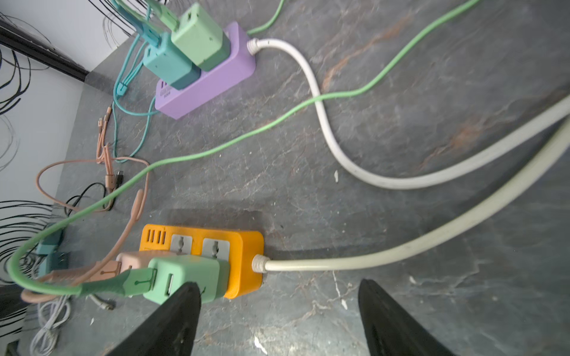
Question: Considering only the purple power strip @ (175, 103) and the green plug @ (133, 282), is the green plug @ (133, 282) in the background or the foreground?
Answer: The foreground.

Question: If the gripper and the teal plug @ (165, 61) were listed in the camera's left-to-right order, would the teal plug @ (165, 61) come last?
Answer: No.

Question: If I nudge the green plug @ (133, 282) horizontally to decrease its separation from the gripper, does it move right or left?
Answer: Right.

Question: If a gradient fades the image to black at its top edge, which of the green plug @ (133, 282) or the purple power strip @ (175, 103) would be dimmed more?
Answer: The purple power strip.

Question: With +z pointing forward from the camera, does the green plug @ (133, 282) have the lesser z coordinate compared with the teal plug @ (165, 61)?
Answer: Yes.

Question: Discarding the one that sits lower in the picture, which of the green plug @ (133, 282) or the teal plug @ (165, 61) is kept?
Answer: The teal plug.

